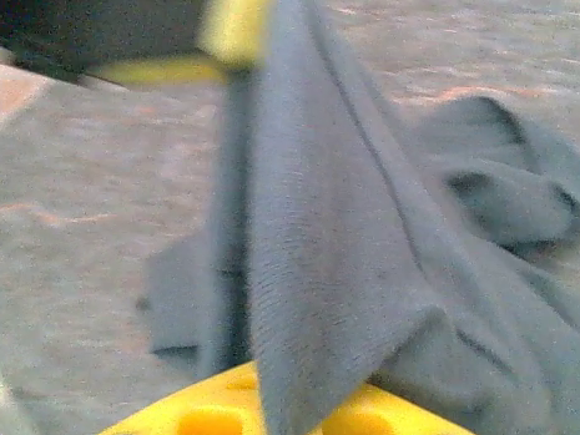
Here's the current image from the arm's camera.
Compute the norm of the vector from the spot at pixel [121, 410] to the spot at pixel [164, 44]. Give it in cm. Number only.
31.3
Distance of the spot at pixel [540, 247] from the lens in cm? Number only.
34.0
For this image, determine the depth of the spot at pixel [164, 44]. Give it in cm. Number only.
13.0
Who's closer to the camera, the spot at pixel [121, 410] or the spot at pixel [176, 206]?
spot at pixel [121, 410]
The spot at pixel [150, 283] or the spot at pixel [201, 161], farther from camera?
spot at pixel [201, 161]
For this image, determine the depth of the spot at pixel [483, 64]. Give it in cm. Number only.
43.5
